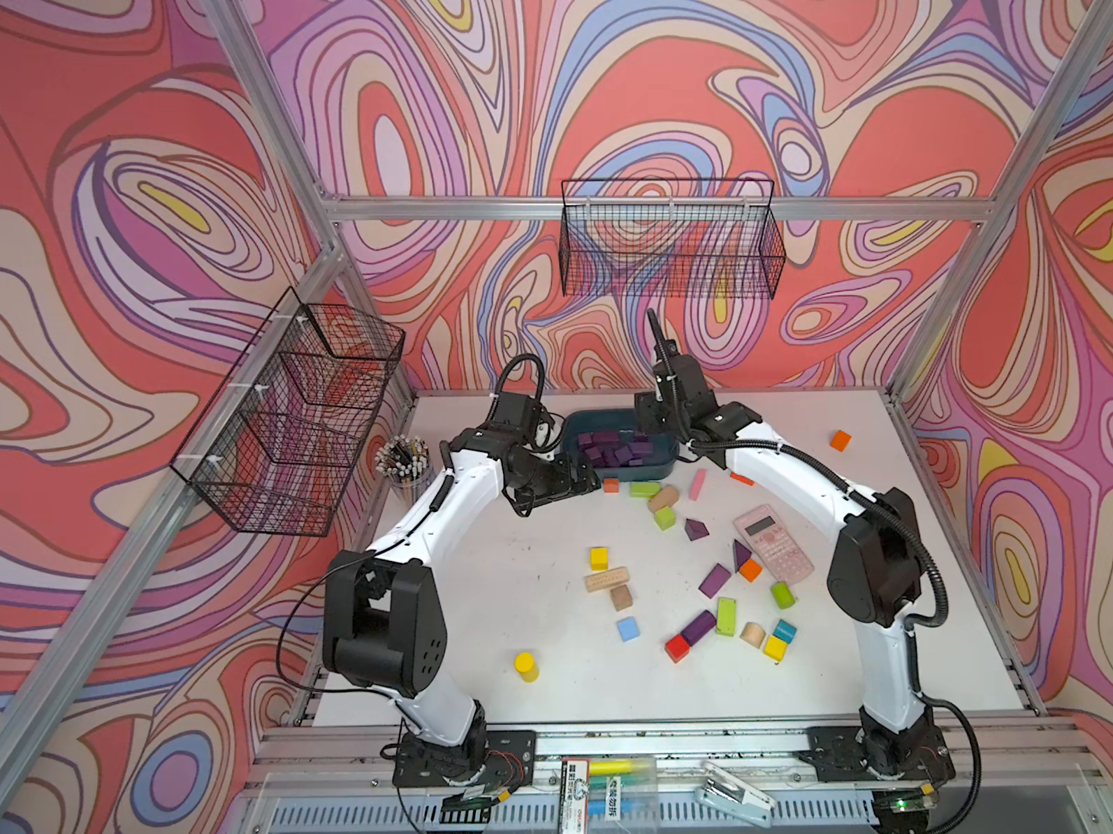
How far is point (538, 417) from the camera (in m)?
0.745
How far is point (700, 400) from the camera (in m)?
0.697
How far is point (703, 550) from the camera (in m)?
0.968
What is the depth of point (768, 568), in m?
0.943
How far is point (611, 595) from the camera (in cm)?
88.6
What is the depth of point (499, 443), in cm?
62.9
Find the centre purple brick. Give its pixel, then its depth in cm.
(718, 577), 92.6 cm
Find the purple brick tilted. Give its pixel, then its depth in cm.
(612, 458), 107.3 cm
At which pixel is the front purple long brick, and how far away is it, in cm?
(705, 621), 86.1 cm
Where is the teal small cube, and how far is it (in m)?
(787, 632), 0.844 m
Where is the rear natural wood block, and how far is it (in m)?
(668, 496), 1.024 m
